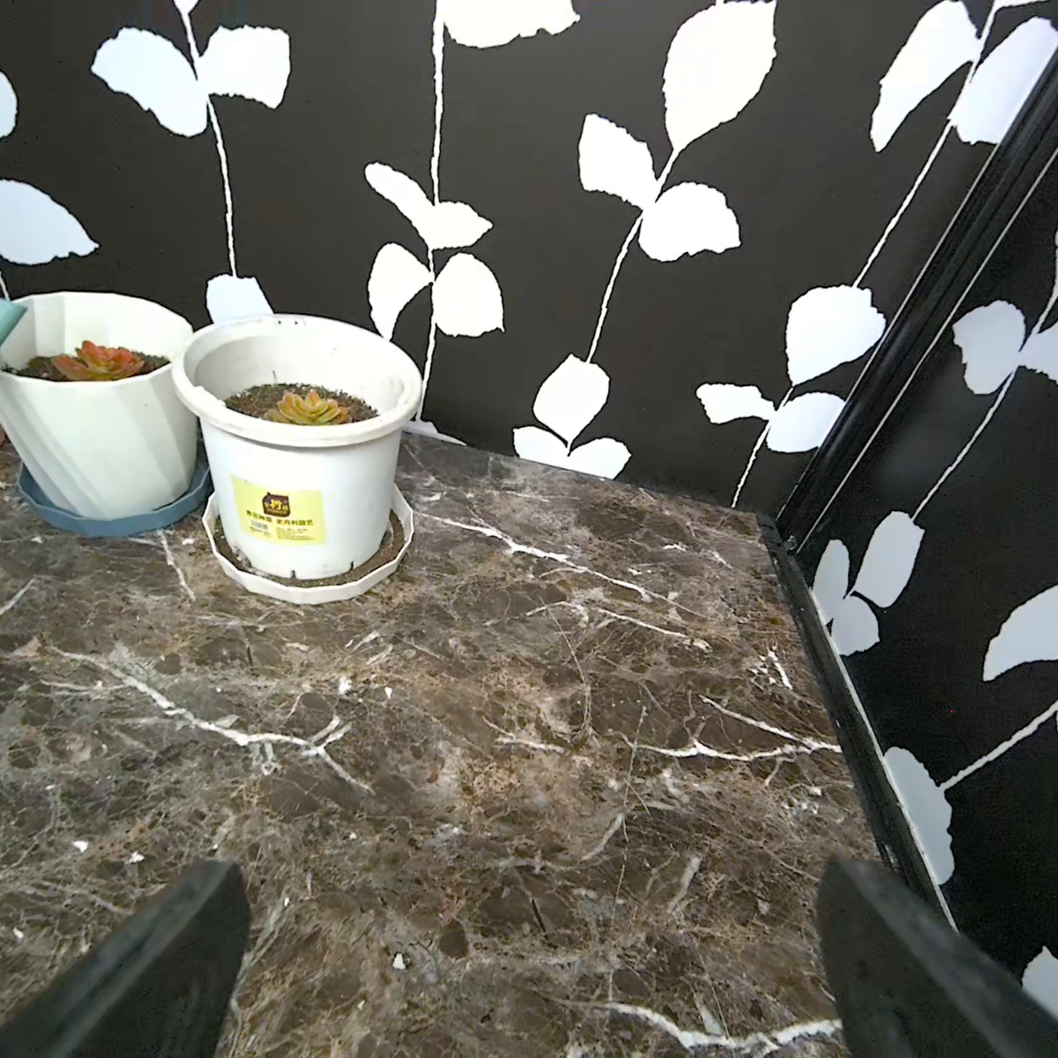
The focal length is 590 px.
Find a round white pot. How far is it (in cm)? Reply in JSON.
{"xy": [300, 479], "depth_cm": 40.5}
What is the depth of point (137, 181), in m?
0.560
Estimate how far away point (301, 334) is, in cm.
48.7
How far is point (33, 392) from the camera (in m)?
0.378
